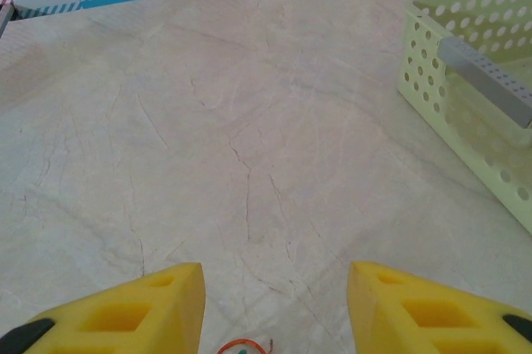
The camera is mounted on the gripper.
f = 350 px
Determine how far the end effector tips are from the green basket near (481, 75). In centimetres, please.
18.3 centimetres

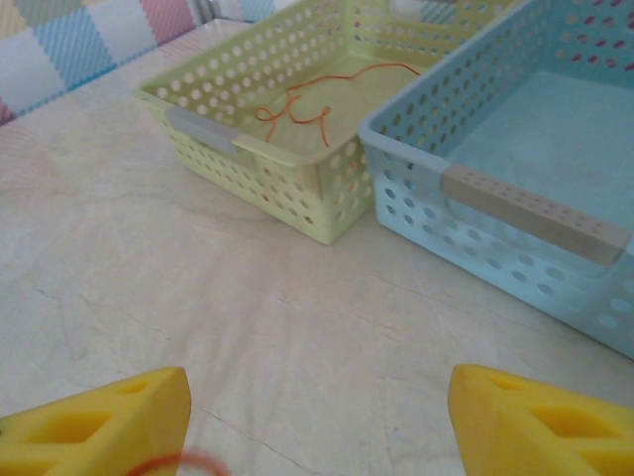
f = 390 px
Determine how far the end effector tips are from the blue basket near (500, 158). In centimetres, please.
28.5 centimetres

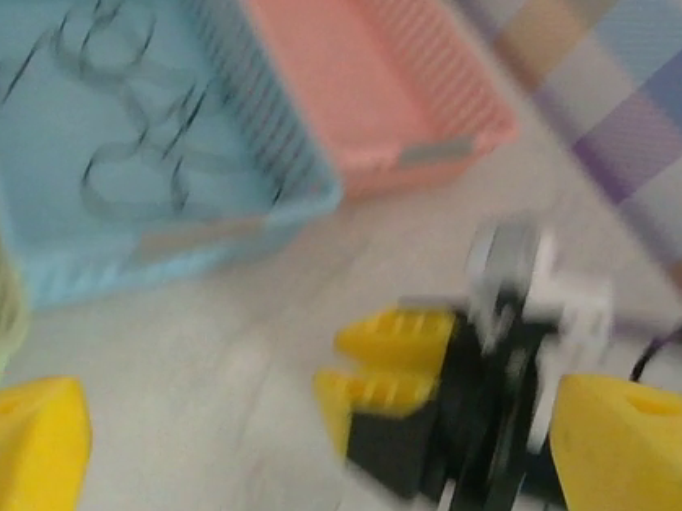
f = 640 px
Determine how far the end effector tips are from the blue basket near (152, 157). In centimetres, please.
40.7 centimetres

